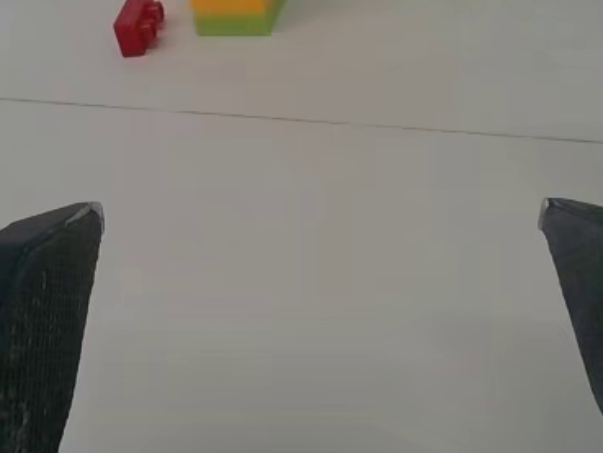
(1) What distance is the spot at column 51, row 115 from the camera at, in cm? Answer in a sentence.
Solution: The distance between the lens and the spot at column 51, row 115 is 27.3 cm.
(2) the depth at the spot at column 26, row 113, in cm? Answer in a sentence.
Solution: The distance from the camera to the spot at column 26, row 113 is 27.6 cm.
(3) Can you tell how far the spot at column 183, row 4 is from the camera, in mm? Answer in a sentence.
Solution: The spot at column 183, row 4 appears at a camera distance of 337 mm.
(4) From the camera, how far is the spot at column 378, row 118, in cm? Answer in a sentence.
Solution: The spot at column 378, row 118 lies at roughly 24.3 cm from the camera.
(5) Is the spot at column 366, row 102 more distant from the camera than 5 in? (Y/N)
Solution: Y
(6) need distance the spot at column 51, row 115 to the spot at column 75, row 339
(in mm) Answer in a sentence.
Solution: The Euclidean distance from the spot at column 51, row 115 to the spot at column 75, row 339 measures 211 mm.
